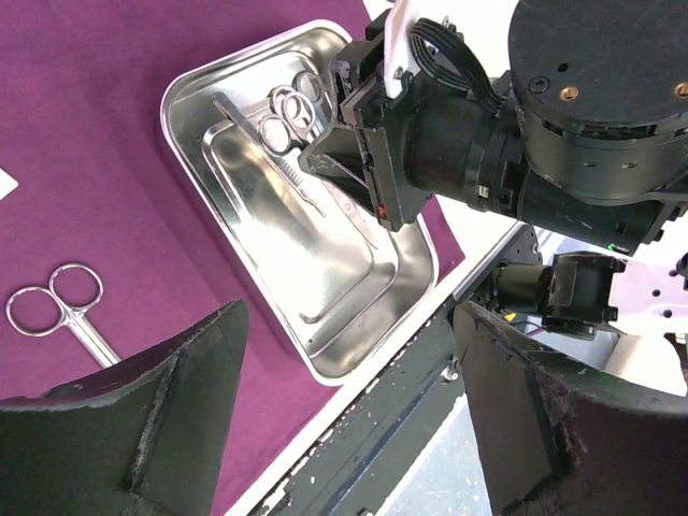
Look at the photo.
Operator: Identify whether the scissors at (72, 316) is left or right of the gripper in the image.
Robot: left
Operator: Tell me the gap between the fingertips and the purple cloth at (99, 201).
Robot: 19.1 cm
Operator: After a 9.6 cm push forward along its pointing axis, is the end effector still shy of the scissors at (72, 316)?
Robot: no
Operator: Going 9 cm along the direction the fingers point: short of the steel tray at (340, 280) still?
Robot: yes
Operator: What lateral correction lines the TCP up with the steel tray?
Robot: left 1.1 cm
